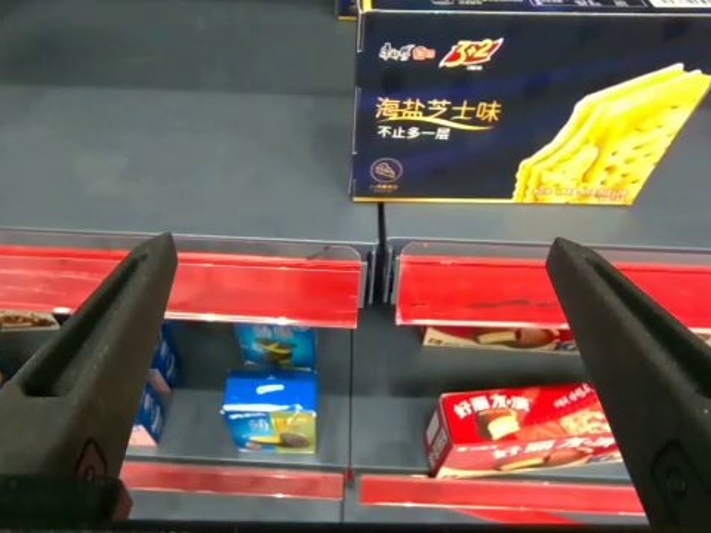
Pixel column 488, row 295 sits 260mm from the camera.
The camera sees pixel column 162, row 104 at a depth of 331mm.
Of the shelf at column 156, row 133 and pixel column 689, row 461, the one nearer the lens is pixel column 689, row 461.
Relative to pixel column 128, row 329, pixel column 698, row 256 is further back by 163mm.
Between pixel column 65, row 30 and the shelf at column 156, row 133, the distance is 183mm.
Looking at pixel column 65, row 30 and pixel column 105, row 221, what sits nearer the lens is pixel column 105, row 221.
The distance of pixel column 105, row 221 from pixel column 128, row 329 is about 197mm.
Measured point to point, pixel column 162, row 104 and pixel column 488, row 295 are 253mm apart.
